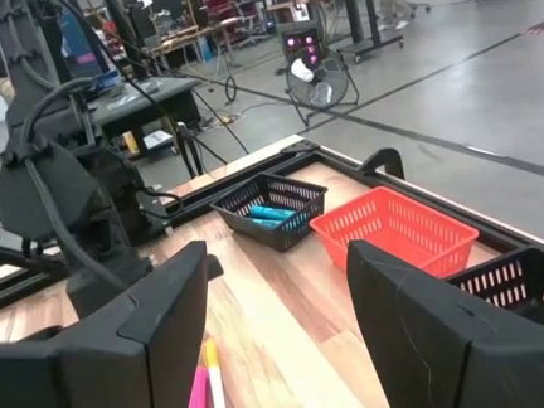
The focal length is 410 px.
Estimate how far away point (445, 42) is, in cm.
421.1
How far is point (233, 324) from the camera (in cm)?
46.6
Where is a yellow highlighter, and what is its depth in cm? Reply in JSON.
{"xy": [213, 382], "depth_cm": 39.9}
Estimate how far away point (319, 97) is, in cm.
346.2
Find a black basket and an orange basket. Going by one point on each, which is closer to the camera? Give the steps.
Black basket: pixel (275, 192), depth ≈ 66.6 cm
Orange basket: pixel (383, 218), depth ≈ 52.1 cm
Compare the depths: 52.1 < 66.6
Closer: orange basket
